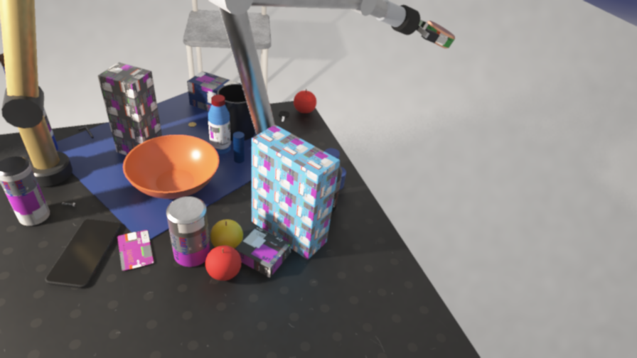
Prompt: Can you tell me which is farther away, the can at pixel <23, 191> or the bottle at pixel <219, 125>?
(A) the bottle (B) the can
Response: A

Prompt: Tell me the distance from the viewpoint to the spot at <316, 188>.
(A) 74 centimeters (B) 130 centimeters
Response: A

Prompt: Camera distance of the box at pixel <292, 189>?
(A) 37 centimeters (B) 78 centimeters (C) 17 centimeters
Response: B

Prompt: Where along the depth axis is the spot at <385, 186>, counting from the camera?
(A) 223 centimeters (B) 388 centimeters
Response: A

Prompt: What is the distance between the camera and the spot at <290, 138>?
(A) 326 centimeters (B) 80 centimeters (C) 161 centimeters
Response: B

